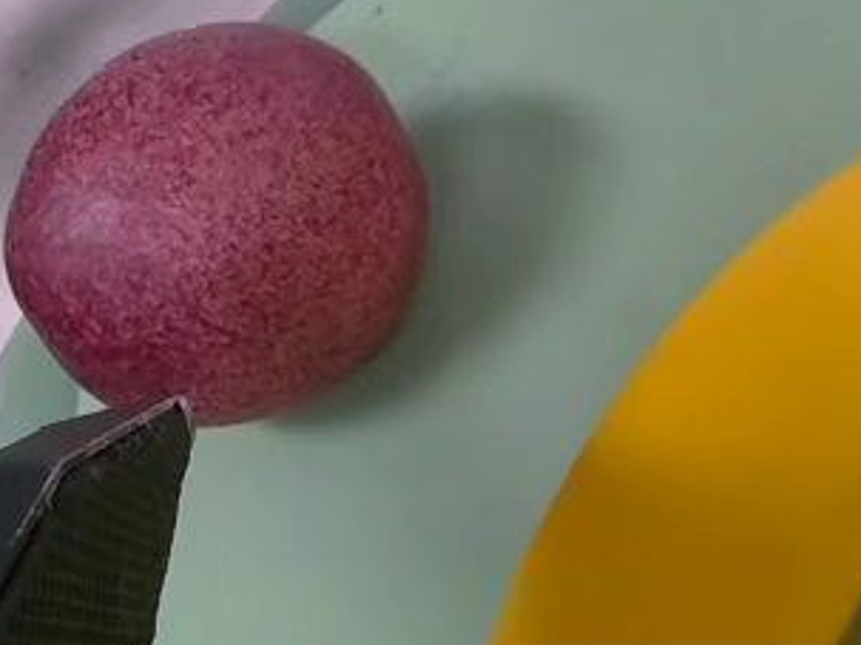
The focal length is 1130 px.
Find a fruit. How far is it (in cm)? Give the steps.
Location: (214, 248)
Opposite edges: (47, 340), (390, 112)
Size in the image = sqrt((390 - 47)^2 + (340 - 112)^2) = 412 px
True size: about 6.2 cm
Distance from the camera = focal length * true size / size in the image = 1130 * 6.2 / 412 = 17.0 cm
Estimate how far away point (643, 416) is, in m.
0.131
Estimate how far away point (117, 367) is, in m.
0.163
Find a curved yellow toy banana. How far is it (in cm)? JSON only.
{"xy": [762, 461], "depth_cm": 12.5}
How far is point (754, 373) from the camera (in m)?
0.129
